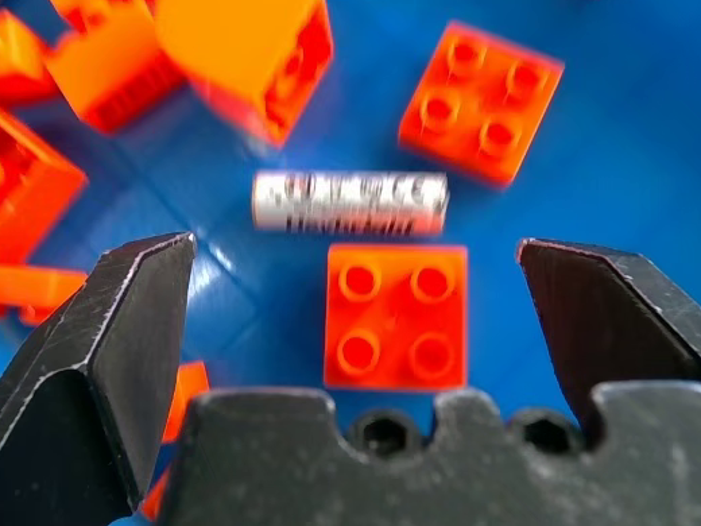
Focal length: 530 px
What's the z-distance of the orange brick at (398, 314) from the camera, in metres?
~0.12 metres

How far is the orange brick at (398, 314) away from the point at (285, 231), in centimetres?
~4 centimetres

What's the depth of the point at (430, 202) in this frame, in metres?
~0.13 metres

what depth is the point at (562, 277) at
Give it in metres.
~0.09 metres

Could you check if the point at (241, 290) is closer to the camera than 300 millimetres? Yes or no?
Yes

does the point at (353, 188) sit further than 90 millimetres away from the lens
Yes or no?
Yes

